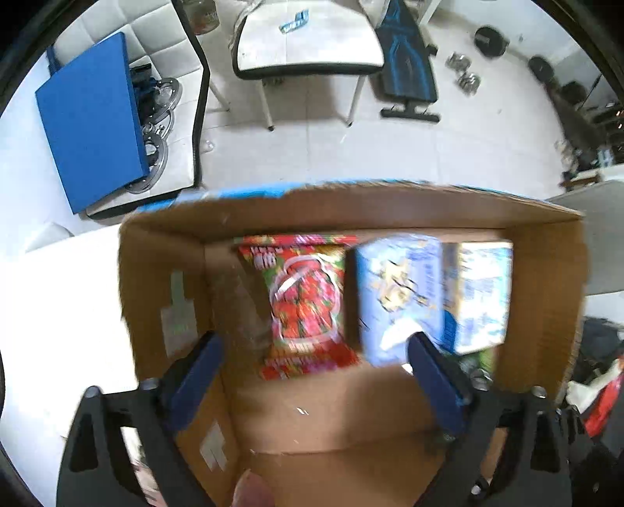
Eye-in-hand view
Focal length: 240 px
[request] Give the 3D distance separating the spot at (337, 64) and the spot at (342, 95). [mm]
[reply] 370mm
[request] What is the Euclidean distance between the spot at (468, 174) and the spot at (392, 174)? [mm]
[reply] 462mm
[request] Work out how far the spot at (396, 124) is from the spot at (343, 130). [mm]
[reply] 270mm
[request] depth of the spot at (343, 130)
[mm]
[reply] 927mm
